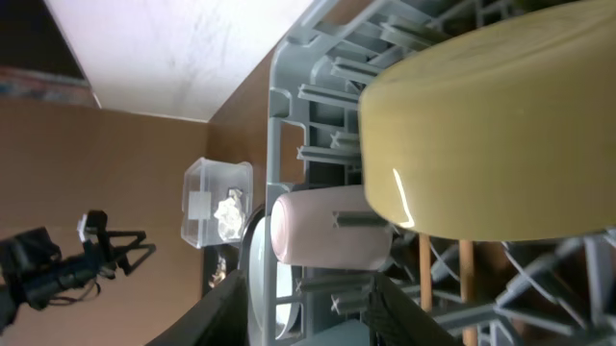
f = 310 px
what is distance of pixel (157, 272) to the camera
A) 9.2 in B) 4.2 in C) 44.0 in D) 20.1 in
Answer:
C) 44.0 in
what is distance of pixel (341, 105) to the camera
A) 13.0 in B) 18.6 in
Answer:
A) 13.0 in
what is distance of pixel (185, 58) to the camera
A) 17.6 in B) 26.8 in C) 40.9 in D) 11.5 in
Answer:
B) 26.8 in
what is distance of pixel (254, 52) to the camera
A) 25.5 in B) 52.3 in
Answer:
A) 25.5 in
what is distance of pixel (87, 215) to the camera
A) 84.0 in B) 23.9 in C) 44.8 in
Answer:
B) 23.9 in
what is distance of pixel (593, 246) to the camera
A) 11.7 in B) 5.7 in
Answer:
B) 5.7 in
